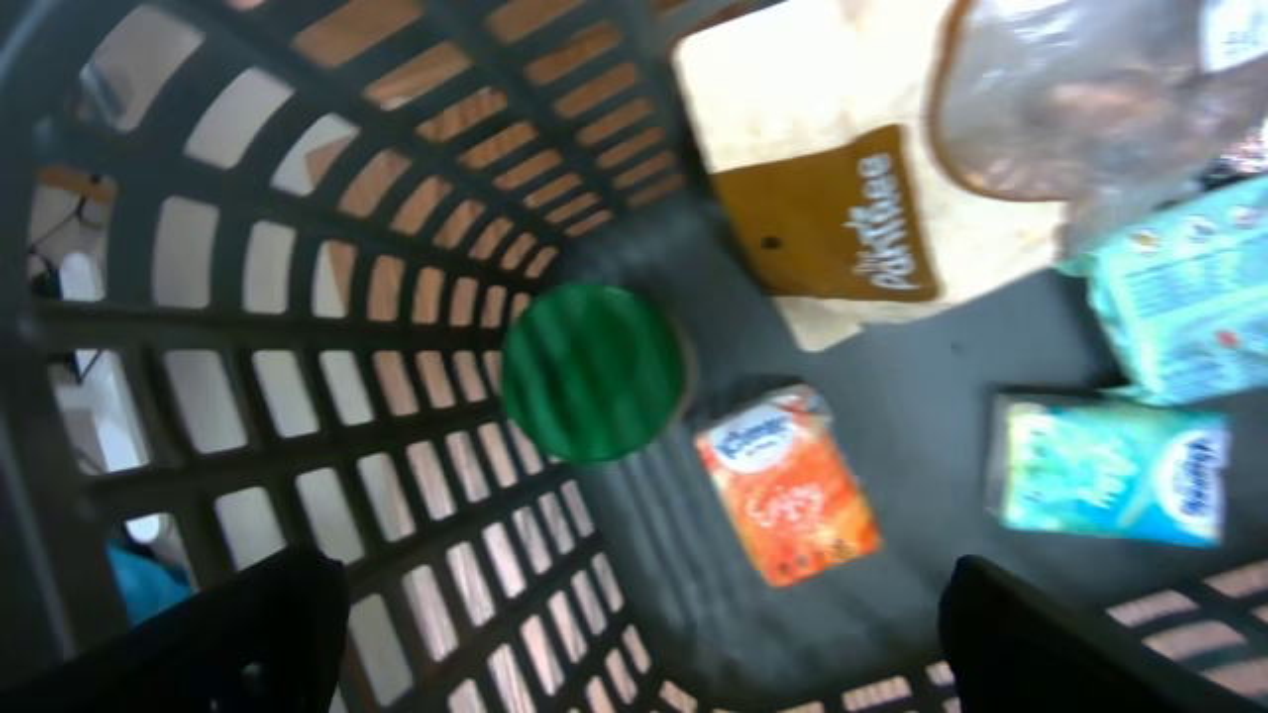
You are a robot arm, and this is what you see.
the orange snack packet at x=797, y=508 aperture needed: 5.2 cm
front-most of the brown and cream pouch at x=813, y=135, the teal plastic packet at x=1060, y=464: the brown and cream pouch
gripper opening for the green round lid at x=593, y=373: 6.5 cm
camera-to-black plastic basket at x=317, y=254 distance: 18.0 cm
